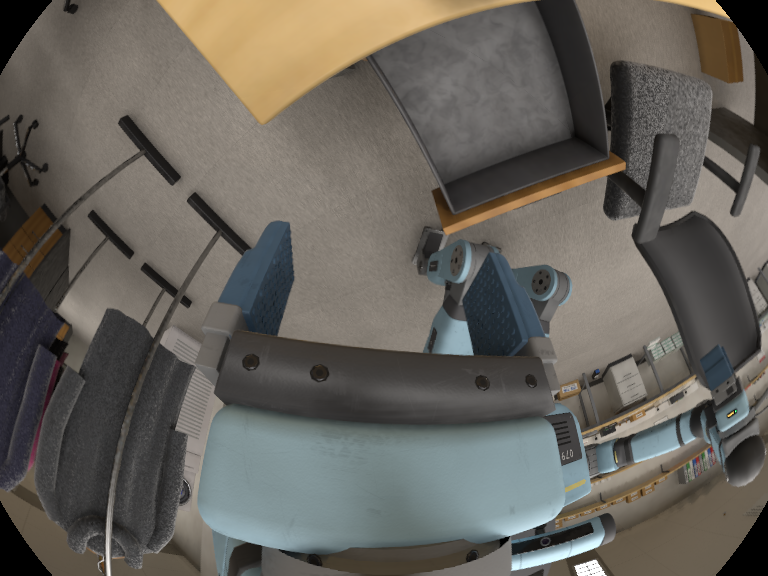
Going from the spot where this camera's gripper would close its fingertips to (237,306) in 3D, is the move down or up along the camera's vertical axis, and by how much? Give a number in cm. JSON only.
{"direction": "down", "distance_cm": 1.7}

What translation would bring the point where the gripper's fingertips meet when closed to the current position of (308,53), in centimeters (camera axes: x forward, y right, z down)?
(4.5, -7.4, -21.3)

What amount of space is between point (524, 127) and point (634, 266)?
1.781m

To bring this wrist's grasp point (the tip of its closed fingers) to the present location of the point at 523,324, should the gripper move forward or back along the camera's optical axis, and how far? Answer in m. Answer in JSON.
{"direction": "back", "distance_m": 0.038}

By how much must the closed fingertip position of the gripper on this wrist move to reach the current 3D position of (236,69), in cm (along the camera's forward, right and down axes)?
(4.5, -15.4, -21.4)

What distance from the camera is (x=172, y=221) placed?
109.7 cm

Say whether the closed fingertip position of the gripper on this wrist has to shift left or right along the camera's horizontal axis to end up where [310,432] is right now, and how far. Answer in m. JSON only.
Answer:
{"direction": "left", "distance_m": 0.018}

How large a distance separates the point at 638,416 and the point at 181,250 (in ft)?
17.029

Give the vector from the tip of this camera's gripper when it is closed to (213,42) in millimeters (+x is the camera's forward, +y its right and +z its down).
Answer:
(15, -177, -242)

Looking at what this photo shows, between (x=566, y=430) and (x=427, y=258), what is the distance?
0.945 meters

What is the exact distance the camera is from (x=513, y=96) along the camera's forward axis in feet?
1.185

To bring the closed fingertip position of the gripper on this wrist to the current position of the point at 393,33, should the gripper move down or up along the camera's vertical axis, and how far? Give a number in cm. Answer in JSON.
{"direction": "up", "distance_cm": 22.3}

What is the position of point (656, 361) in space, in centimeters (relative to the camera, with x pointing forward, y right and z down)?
(235.0, 410.9, 110.8)

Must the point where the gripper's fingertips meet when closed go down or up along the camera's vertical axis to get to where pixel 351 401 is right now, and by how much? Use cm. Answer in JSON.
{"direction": "down", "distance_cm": 3.8}

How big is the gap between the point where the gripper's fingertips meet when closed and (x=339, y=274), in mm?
1301

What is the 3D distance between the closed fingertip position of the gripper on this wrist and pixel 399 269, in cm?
125.3

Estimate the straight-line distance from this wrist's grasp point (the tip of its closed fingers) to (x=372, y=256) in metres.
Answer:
1.193

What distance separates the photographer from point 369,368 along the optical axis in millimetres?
64

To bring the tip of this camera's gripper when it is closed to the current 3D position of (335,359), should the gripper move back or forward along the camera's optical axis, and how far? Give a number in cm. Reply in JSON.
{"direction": "back", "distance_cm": 6.7}

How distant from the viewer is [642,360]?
2.393m
